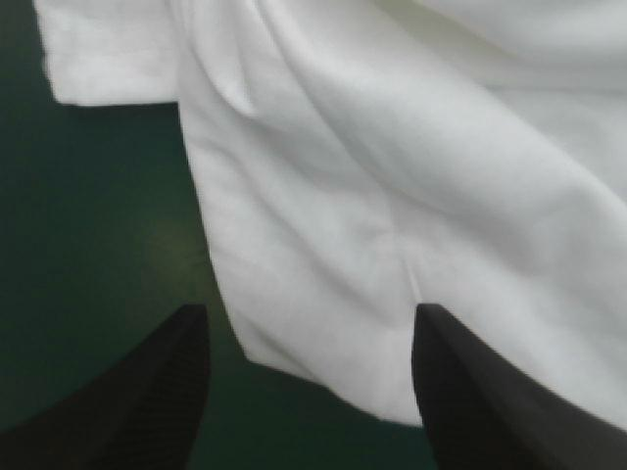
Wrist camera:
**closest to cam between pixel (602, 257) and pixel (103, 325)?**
Pretty sure it's pixel (602, 257).

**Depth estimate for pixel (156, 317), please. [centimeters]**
18.8cm or so.

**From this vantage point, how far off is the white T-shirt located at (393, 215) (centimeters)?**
Maybe 17.4cm.

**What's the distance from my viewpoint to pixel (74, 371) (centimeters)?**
Roughly 19.5cm from the viewpoint.

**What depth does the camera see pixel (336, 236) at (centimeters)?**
Somewhere near 17.3cm.

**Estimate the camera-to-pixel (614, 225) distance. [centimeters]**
I'd say 15.9cm.

